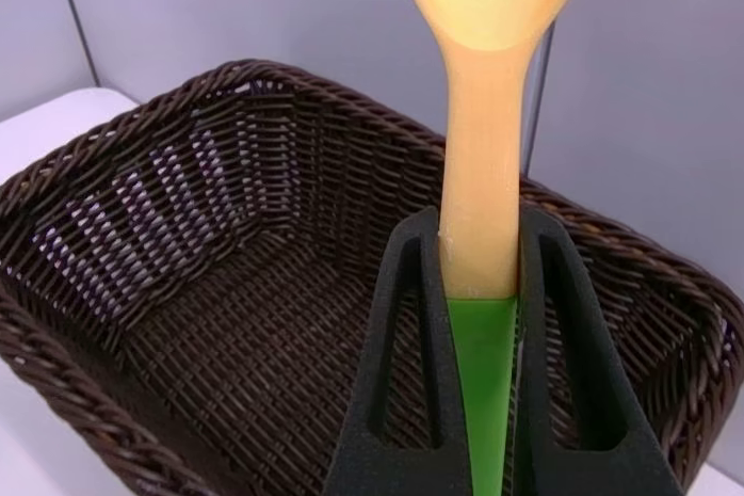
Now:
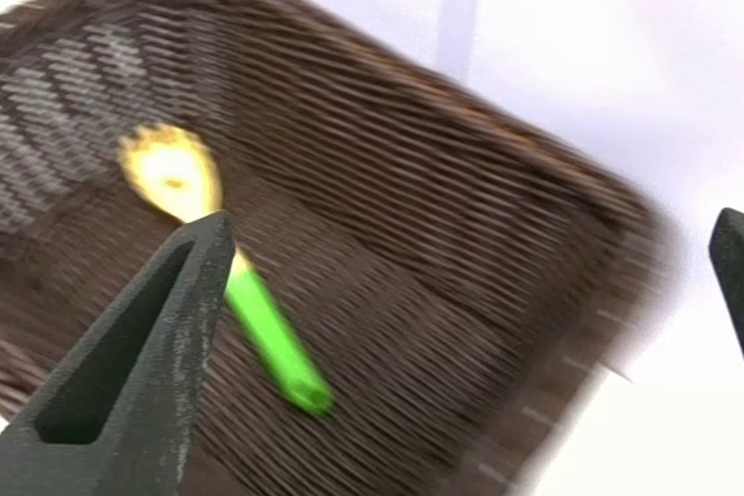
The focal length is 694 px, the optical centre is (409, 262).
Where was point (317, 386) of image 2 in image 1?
hidden
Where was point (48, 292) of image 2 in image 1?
[142, 380]
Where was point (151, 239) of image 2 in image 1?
[236, 328]
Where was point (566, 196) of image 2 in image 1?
[645, 282]
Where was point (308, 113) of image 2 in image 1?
[387, 208]
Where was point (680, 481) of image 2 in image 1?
out of view
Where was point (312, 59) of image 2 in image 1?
[394, 159]
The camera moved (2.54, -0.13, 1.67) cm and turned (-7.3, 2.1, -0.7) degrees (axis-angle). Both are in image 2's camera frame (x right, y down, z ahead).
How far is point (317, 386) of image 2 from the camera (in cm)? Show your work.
Same point in image 1: hidden, so can't triangulate
Depth by eye: about 29.7 cm
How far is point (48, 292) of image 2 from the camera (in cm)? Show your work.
Same point in image 1: (142, 380)
Lens distortion: small
Without the rotation = (142, 380) rotated by (7.3, -2.1, 0.7) degrees = (115, 288)
Parallax in x = 115 - 48 = 67 px
Pixels from centre = 115 - 409 = -294 px
Depth = (focal length * move right - pixels from centre * move ahead) / parallax = (694 * 2.54 - (-294) * 1.67) / 67 = (1762.76 - (-490.98)) / 67 = 2253.74 / 67 = 33.6 cm
